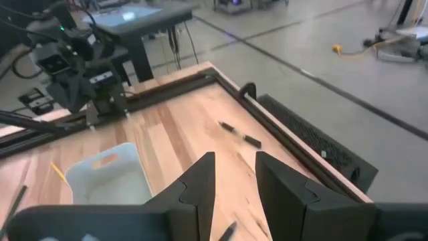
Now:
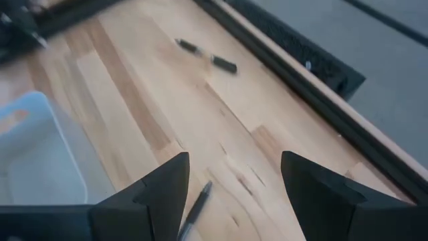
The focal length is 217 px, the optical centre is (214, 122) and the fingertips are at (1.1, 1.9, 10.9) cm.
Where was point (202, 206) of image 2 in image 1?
[228, 239]
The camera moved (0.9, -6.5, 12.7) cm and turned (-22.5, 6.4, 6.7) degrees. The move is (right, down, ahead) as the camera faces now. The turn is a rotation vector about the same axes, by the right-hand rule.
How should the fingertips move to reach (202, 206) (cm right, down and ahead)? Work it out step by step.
Match in image 1: (228, 239)
Lens distortion: small
Without the rotation = (228, 239) rotated by (22.5, -6.4, -6.7) degrees = (211, 143)
Shift in y = 143 − 206 = -63 px
Pixels from centre = 143 − 122 = 21 px
Depth = (focal length × move down − pixels from centre × move ahead) ÷ shift = (217 × (-6.5) − 21 × 12.7) ÷ (-63) = (-1410.5 − 266.7) ÷ (-63) = -1677.2 ÷ (-63) = 26.6 cm
Right of the camera ≈ -1.5 cm
Down from the camera ≈ 10.5 cm
From the fingertips = (right, down, depth) − fingertips = (-1.5, 10.5, 26.6) − (1.1, 1.9, 10.9) = (-2.6, 8.6, 15.7) cm
Between the fingers? no
